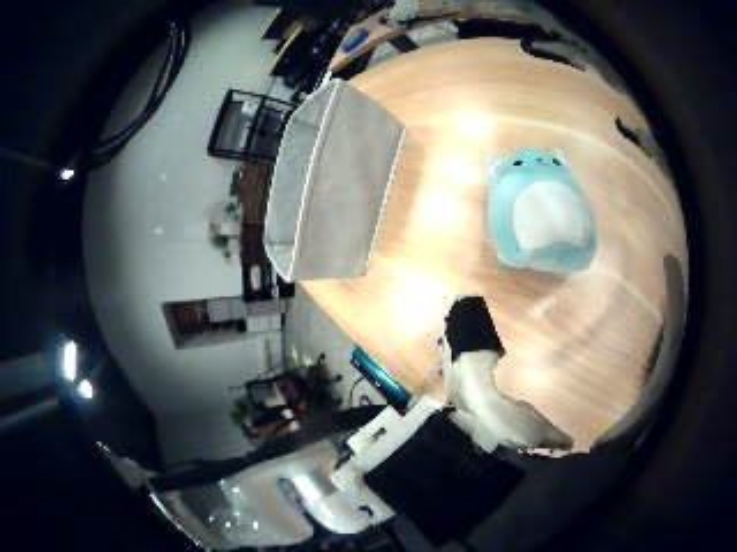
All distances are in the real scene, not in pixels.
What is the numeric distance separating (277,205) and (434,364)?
18.83 inches

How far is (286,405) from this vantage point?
140.5 cm

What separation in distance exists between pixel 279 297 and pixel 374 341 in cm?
262.8

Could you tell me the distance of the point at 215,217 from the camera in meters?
1.678

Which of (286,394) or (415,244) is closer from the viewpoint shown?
(415,244)

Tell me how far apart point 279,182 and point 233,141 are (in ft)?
7.972

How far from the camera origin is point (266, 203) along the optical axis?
1834mm

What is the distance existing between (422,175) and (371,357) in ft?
1.225

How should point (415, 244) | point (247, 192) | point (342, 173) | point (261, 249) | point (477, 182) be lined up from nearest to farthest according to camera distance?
point (477, 182)
point (342, 173)
point (415, 244)
point (247, 192)
point (261, 249)

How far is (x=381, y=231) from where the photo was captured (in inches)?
12.87

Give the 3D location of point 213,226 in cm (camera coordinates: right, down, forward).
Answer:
(-194.6, -56.8, 166.7)

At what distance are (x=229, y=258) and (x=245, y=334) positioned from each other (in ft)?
5.121

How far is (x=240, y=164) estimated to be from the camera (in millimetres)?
1652

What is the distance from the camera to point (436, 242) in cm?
25.0

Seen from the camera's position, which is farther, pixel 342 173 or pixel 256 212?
pixel 256 212

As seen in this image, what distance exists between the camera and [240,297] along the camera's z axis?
2272 mm

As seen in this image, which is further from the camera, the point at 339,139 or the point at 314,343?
the point at 314,343

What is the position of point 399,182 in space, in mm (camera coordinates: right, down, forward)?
(56, -160, 290)

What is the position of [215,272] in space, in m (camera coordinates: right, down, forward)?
(-2.092, 0.010, 1.884)

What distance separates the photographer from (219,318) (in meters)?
2.099

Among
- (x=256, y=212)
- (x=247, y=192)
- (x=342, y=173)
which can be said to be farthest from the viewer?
(x=256, y=212)

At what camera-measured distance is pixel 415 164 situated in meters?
0.264

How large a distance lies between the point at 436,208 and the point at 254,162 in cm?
228.6
